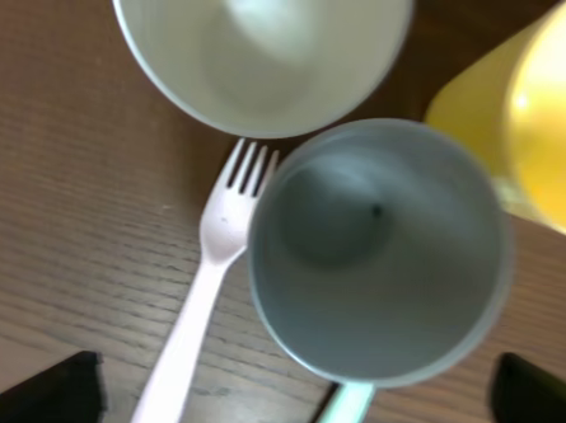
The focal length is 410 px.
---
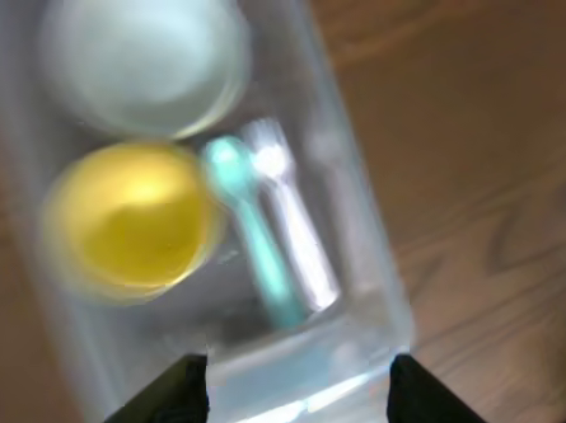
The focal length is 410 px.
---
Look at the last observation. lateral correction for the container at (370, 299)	right
